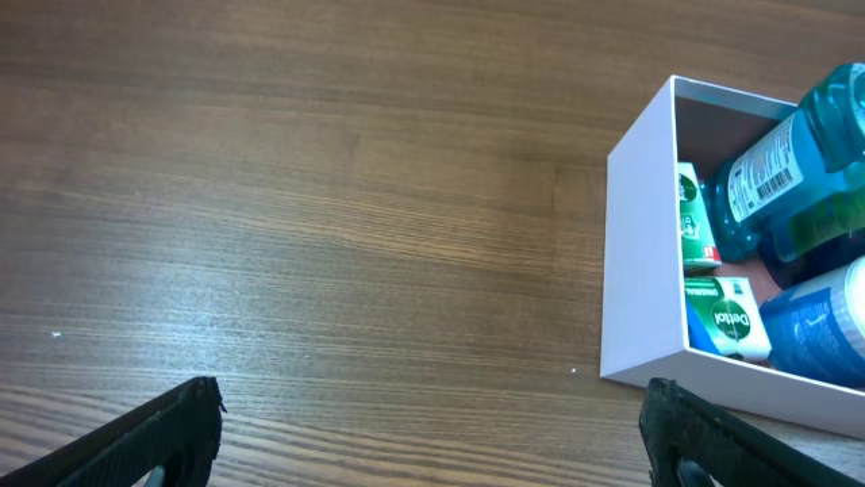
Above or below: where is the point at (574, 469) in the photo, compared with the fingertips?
Below.
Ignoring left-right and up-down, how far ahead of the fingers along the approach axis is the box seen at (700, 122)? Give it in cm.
25.5cm.
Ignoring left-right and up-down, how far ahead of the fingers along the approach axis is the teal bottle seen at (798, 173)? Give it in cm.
18.5cm.
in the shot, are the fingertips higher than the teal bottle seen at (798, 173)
No.
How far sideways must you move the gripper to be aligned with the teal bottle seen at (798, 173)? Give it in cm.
Right by 22.2cm.
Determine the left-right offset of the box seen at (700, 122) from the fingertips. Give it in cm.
Right by 19.6cm.
